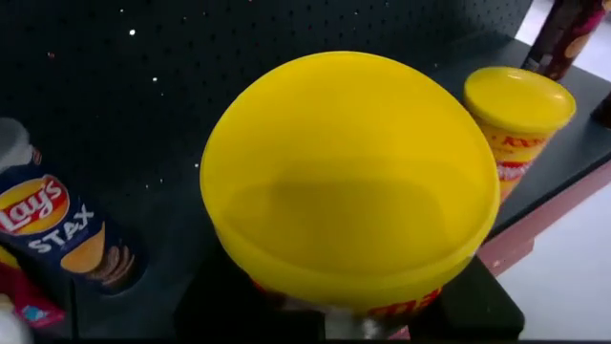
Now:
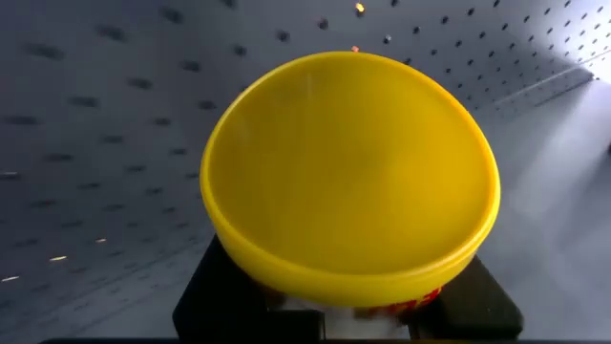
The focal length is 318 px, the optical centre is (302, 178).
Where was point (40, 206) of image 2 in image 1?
[186, 75]
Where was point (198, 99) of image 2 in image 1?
[265, 21]
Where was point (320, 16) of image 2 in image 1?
out of view
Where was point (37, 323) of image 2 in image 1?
[165, 164]
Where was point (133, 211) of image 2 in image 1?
[224, 91]
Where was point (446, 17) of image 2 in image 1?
out of view
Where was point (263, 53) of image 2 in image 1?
out of view
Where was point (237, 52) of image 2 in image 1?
out of view
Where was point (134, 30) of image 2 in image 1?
out of view
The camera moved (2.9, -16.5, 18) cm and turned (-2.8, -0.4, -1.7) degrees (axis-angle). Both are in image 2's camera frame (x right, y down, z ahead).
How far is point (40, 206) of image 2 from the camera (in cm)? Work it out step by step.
Same point in image 1: (186, 75)
Lens distortion: small
Without the rotation = (186, 75) rotated by (2.8, 0.4, 1.7) degrees = (190, 54)
Disparity in y = 54 - 206 = -152 px
Pixels from centre = 54 - 178 = -124 px
Depth = (focal length * move down - pixels from centre * move ahead) / disparity = (318 * (-16.5) - (-124) * 18) / (-152) = (-5247 - (-2232)) / (-152) = -3015 / (-152) = 19.8 cm
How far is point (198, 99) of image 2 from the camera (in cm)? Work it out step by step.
Same point in image 1: (265, 21)
Lens distortion: small
Without the rotation = (265, 21) rotated by (2.8, 0.4, 1.7) degrees = (271, 0)
Disparity in y = 0 - 99 = -99 px
Pixels from centre = 0 - 178 = -178 px
Depth = (focal length * move down - pixels from centre * move ahead) / disparity = (318 * (-16.5) - (-178) * 18) / (-99) = (-5247 - (-3204)) / (-99) = -2043 / (-99) = 20.6 cm
